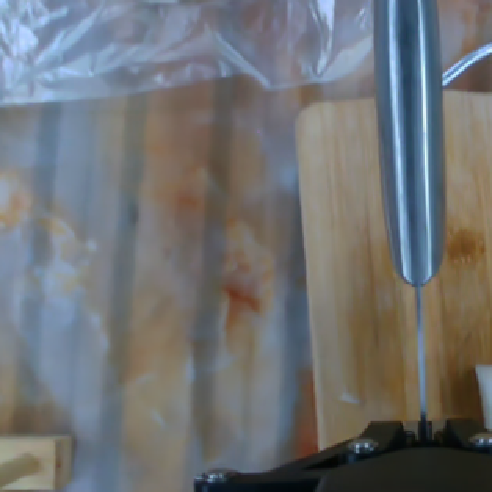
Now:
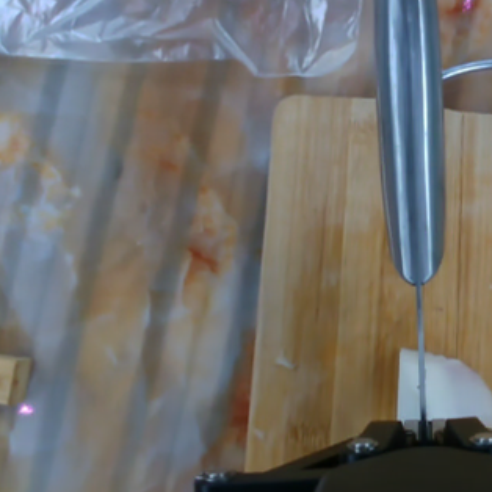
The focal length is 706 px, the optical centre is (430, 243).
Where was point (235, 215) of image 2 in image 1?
[269, 245]
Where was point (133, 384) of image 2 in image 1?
[187, 446]
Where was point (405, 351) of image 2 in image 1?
[481, 368]
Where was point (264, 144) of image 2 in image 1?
[288, 163]
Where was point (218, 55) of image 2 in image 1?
[225, 72]
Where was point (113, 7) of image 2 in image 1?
[101, 35]
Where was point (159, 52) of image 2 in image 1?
[159, 77]
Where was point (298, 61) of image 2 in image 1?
[312, 66]
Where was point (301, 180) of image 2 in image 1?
[337, 197]
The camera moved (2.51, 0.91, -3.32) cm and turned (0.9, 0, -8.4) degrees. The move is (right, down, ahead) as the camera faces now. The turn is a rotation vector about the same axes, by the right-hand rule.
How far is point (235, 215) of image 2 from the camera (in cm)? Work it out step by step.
Match in image 1: (269, 245)
Lens distortion: small
Corrected for the turn = (269, 245) rotated by (-0.9, 0, 8.4) degrees = (270, 233)
Disparity in x = 270 - 235 = 35 px
Pixels from centre = 270 - 430 = -160 px
Depth = (focal length * move right - pixels from centre * move ahead) / disparity = (706 * 2.51 - (-160) * (-3.32)) / 35 = (1772.06 - 531.2) / 35 = 1240.86 / 35 = 35.5 cm
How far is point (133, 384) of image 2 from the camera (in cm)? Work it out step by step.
Match in image 1: (187, 446)
Lens distortion: small
Corrected for the turn = (187, 446) rotated by (-0.9, 0, 8.4) degrees = (158, 420)
Disparity in y = 420 - 384 = 36 px
Pixels from centre = 420 - 243 = 177 px
Depth = (focal length * move down - pixels from centre * move ahead) / disparity = (706 * 0.91 - 177 * (-3.32)) / 36 = (642.46 - (-587.64)) / 36 = 1230.1 / 36 = 34.2 cm
